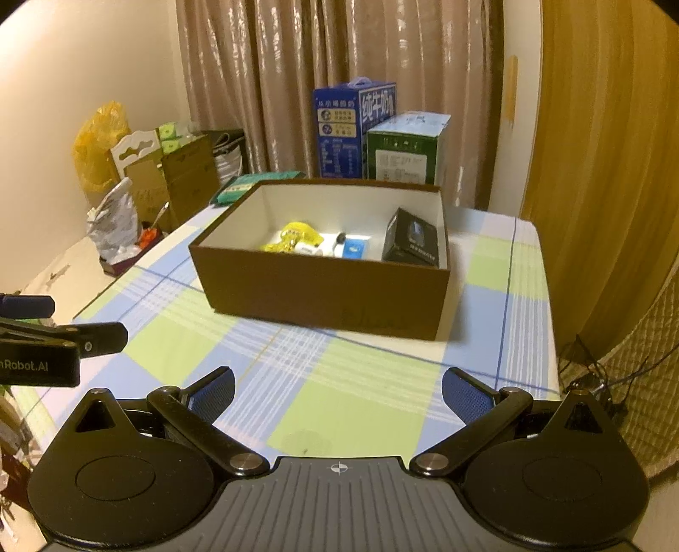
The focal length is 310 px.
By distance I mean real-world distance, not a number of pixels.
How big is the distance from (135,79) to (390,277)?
80.14 inches

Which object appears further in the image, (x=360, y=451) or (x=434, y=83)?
(x=434, y=83)

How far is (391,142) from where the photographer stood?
50.1 centimetres

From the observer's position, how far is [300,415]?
13.16 inches

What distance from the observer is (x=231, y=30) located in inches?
48.80

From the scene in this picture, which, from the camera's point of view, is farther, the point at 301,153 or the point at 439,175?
the point at 301,153

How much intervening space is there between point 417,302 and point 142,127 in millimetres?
2008

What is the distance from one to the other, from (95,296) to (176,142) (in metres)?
0.854

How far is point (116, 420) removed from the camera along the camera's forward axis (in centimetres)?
6.1

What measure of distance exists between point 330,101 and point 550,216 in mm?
543

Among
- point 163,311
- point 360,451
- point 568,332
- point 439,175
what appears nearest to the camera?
point 360,451

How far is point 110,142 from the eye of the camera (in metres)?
1.168

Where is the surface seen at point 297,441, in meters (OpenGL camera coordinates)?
(-0.043, -0.158, -0.310)

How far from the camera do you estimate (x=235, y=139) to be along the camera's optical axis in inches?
61.62

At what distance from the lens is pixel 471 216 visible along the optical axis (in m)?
0.657

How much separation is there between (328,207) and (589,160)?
1.918 ft

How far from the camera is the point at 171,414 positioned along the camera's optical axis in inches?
2.85

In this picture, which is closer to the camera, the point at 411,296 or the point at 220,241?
the point at 411,296

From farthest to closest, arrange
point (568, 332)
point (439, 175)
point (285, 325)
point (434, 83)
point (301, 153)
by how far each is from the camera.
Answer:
point (301, 153)
point (434, 83)
point (568, 332)
point (439, 175)
point (285, 325)

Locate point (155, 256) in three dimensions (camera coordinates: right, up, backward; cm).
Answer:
(-40.4, 8.2, -61.7)

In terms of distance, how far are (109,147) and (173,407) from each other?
1737mm

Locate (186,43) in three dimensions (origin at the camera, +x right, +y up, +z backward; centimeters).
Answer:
(-95.1, 157.3, -135.6)

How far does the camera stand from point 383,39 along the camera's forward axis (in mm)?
1138
